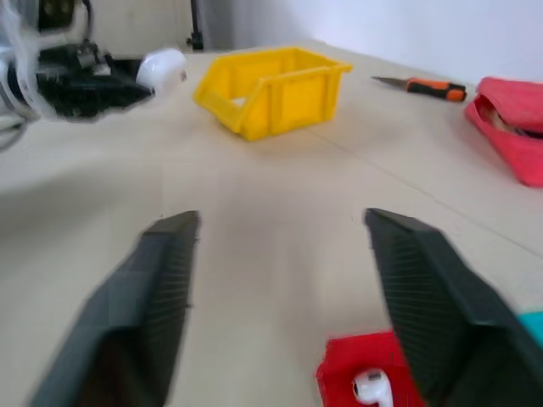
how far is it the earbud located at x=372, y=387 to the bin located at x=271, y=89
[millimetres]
About 326 millimeters.

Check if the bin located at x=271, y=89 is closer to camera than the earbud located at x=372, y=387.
No.

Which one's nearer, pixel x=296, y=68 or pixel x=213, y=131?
Pixel x=213, y=131.

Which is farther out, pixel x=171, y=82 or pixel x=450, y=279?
Pixel x=171, y=82.

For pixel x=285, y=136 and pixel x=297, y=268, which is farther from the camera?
Pixel x=285, y=136.

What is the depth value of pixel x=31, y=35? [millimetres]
About 257 millimeters.

